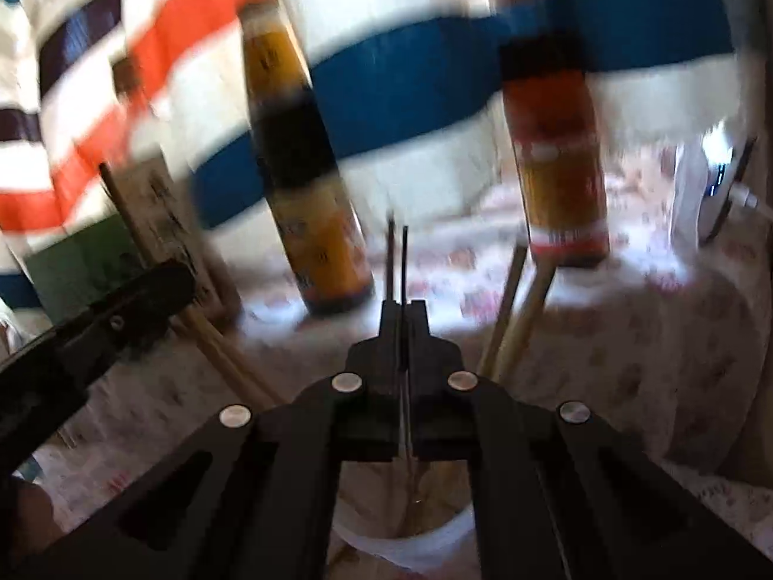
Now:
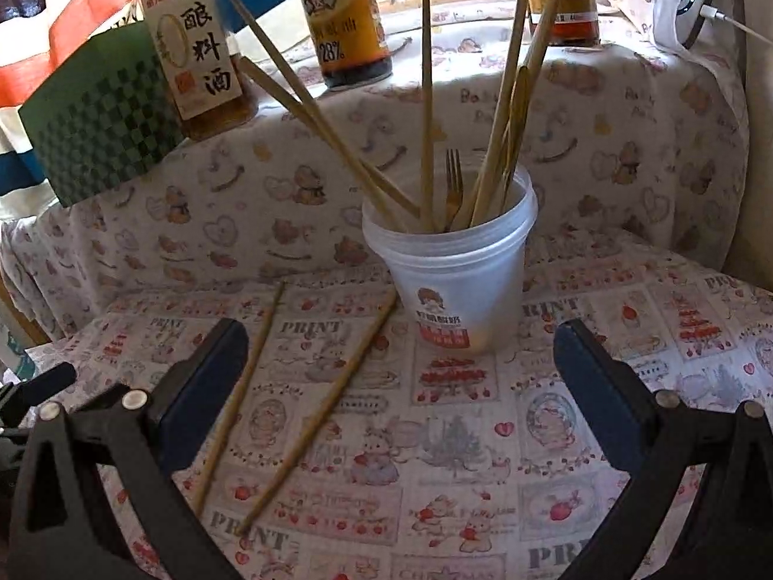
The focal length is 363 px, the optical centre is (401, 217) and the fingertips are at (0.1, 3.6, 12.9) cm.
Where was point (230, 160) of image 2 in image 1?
[213, 371]
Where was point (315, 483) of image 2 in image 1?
out of view
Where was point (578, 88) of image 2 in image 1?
[575, 333]
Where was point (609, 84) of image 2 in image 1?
[611, 320]
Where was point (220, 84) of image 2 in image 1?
[199, 297]
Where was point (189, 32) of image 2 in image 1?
[164, 243]
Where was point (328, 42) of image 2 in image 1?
[301, 271]
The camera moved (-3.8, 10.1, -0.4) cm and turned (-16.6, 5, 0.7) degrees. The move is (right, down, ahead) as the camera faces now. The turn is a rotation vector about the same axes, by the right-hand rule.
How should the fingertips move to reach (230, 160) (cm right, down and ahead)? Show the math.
Same point in image 1: (213, 371)
Lens distortion: too large to triangulate
Depth by eye: about 26.6 cm
Right of the camera: about -13.8 cm
Down from the camera: about -4.5 cm
Offset = (right, down, depth) - fingertips = (-13.8, -4.5, 26.6) - (0.1, 3.6, 12.9) = (-13.9, -8.1, 13.7) cm
Between the fingers? no
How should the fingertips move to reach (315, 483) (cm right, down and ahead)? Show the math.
Same point in image 1: out of view, so can't triangulate
Depth by eye: about 15.7 cm
Right of the camera: about -4.8 cm
Down from the camera: about 14.8 cm
Offset = (right, down, depth) - fingertips = (-4.8, 14.8, 15.7) - (0.1, 3.6, 12.9) = (-4.9, 11.2, 2.8) cm
Between the fingers? no
